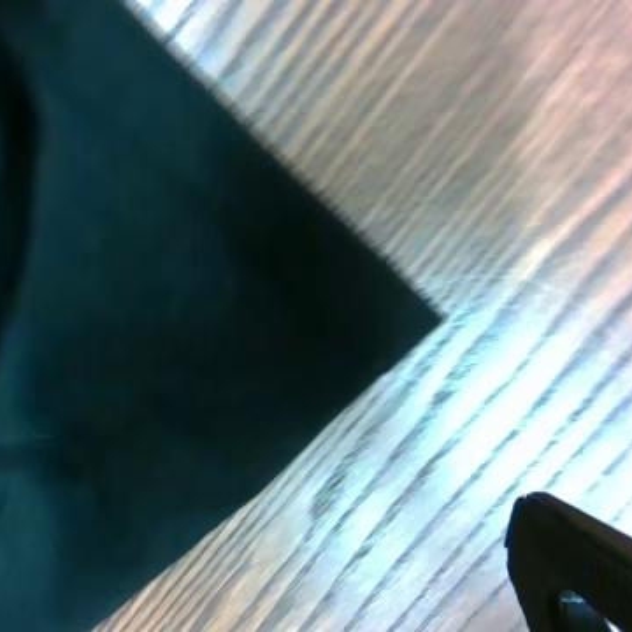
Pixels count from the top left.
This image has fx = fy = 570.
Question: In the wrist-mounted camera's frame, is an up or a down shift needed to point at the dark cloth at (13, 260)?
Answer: up

